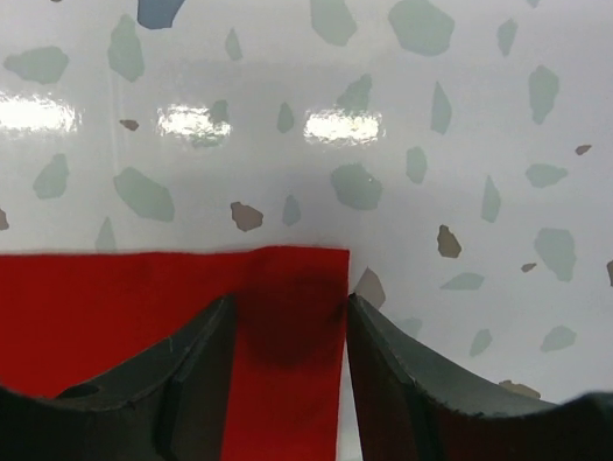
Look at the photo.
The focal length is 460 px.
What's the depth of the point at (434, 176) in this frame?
About 5.9 inches
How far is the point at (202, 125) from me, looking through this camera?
About 5.4 inches
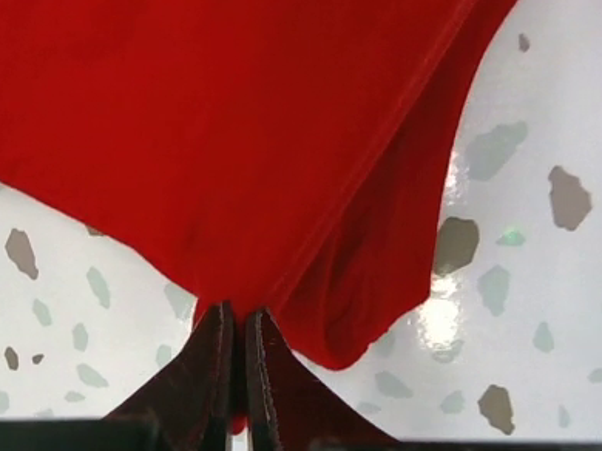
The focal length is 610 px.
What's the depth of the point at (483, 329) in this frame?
About 8.4 inches
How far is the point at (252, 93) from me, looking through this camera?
About 7.6 inches
